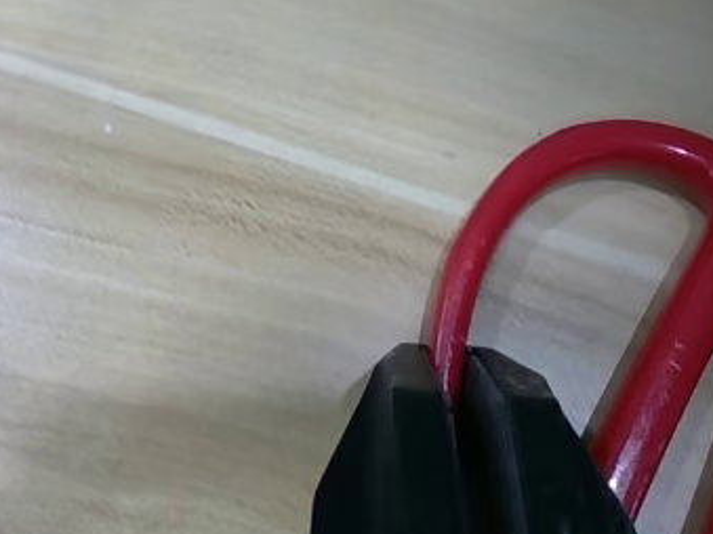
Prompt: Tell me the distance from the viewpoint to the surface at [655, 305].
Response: 11.8 cm

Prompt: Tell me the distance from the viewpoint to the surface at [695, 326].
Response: 10.8 cm

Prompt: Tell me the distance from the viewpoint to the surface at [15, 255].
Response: 13.2 cm

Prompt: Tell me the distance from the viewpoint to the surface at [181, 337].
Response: 12.7 cm

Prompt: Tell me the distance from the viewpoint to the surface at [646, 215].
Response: 12.1 cm

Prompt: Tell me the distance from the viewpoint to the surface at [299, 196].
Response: 13.3 cm

